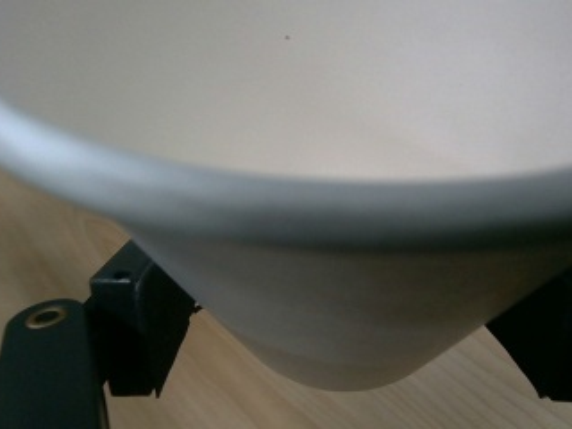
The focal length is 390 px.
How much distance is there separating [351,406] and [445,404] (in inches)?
2.06

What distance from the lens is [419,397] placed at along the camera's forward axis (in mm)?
218

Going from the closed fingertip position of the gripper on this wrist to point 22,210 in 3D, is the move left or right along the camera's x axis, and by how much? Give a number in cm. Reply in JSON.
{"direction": "left", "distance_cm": 27.9}

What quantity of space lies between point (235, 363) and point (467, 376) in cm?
14.0

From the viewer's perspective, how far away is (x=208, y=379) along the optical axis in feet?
0.808

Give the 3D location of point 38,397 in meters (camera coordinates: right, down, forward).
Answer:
(-0.029, 0.022, 0.046)

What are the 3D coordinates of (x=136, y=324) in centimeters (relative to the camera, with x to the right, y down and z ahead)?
(-2.5, 1.8, 6.4)

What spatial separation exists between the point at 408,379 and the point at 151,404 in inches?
6.21

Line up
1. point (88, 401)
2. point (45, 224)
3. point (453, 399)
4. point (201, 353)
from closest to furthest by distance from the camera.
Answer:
point (88, 401) → point (453, 399) → point (201, 353) → point (45, 224)

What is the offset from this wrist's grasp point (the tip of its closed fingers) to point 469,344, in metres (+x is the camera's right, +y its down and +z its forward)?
(0.100, 0.072, 0.120)

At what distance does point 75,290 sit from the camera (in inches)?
12.37

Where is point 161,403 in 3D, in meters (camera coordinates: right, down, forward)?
(-0.077, 0.117, 0.242)

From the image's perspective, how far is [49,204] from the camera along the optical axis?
39.6 centimetres

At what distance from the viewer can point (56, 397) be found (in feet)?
0.153

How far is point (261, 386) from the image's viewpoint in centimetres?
23.8

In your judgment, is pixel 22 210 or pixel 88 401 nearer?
pixel 88 401

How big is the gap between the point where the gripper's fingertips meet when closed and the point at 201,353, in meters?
0.183

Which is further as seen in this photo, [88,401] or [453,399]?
[453,399]

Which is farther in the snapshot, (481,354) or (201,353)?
(201,353)

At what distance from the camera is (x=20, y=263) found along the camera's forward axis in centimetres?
34.7

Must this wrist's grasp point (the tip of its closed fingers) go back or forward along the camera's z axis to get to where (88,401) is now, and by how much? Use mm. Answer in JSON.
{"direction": "back", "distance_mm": 66}

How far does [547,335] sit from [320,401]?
0.179 meters

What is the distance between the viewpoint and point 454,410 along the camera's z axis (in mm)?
210

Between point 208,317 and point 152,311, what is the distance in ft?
0.718

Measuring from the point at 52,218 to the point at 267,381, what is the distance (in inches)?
10.86

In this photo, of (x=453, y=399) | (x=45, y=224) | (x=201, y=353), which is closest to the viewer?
(x=453, y=399)

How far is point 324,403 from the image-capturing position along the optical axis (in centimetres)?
22.5
